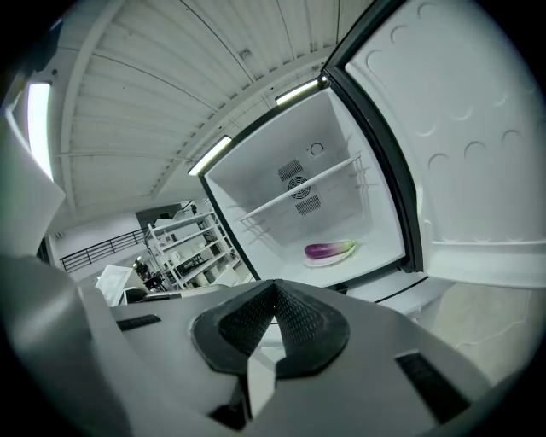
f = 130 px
**Depth check: which is nearer the camera, the white plate at (334,259) or pixel (206,280)?**
The white plate at (334,259)

**Depth check: which is nearer the camera, pixel (233,157) or pixel (177,143)?**
Pixel (233,157)

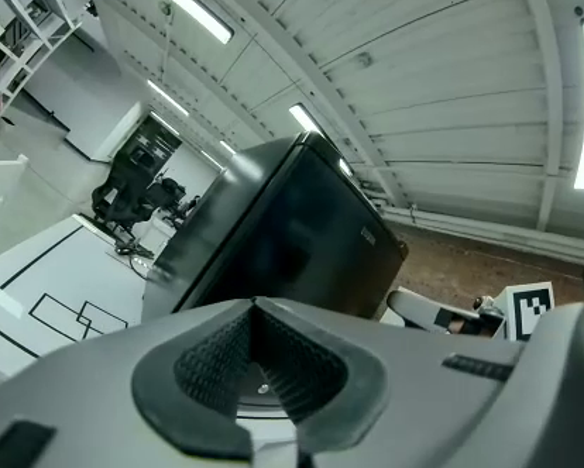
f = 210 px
**Depth check: which is nearer the camera, pixel (367,90) or the fridge at (292,240)?**
The fridge at (292,240)

**Depth check: which is nearer the camera, pixel (335,82) or pixel (81,322)?**
Pixel (81,322)

